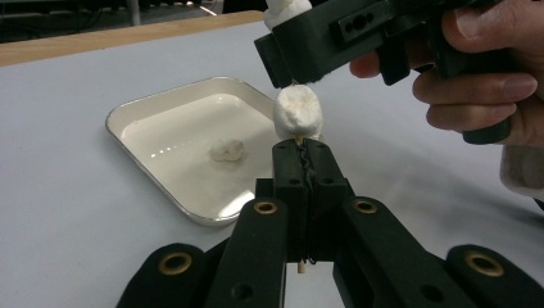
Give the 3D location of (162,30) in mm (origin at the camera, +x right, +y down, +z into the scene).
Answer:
(-177, -202, 451)

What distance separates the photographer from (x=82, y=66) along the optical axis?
0.996 ft

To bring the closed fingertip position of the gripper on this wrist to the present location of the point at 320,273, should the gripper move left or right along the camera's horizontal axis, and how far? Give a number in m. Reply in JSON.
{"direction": "right", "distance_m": 0.022}

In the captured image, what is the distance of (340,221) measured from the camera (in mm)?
73

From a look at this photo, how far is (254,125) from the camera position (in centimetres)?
28.4

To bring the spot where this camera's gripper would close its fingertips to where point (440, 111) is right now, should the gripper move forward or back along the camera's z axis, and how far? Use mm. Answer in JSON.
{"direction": "forward", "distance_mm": 54}

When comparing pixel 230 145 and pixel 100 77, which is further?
pixel 100 77

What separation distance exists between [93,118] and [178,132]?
0.08m

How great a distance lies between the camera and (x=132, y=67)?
1.053 ft

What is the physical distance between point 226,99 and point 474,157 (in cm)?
29.9

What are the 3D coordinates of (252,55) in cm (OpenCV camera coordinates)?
(-2.7, -14.3, 40.7)

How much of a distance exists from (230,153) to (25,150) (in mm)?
154

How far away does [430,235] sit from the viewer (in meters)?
0.23

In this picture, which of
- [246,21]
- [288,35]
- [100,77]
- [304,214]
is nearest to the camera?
[304,214]

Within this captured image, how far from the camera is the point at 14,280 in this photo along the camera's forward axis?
14.7cm

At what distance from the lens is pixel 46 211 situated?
177mm

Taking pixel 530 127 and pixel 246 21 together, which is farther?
pixel 246 21

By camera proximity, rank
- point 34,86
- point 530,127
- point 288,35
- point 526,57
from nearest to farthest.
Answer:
point 288,35 → point 526,57 → point 530,127 → point 34,86

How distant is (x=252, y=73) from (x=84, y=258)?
10.96 inches

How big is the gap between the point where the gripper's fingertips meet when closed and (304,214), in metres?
0.04

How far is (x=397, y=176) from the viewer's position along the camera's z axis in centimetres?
27.3

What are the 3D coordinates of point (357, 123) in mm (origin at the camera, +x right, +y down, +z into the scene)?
(102, -35, 328)

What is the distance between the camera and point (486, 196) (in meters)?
0.28

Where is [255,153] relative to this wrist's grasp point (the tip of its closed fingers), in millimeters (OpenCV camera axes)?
(-24, -7, 141)

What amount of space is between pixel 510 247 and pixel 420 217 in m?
0.08

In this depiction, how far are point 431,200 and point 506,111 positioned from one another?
0.13m

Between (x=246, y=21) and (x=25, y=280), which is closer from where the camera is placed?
(x=25, y=280)
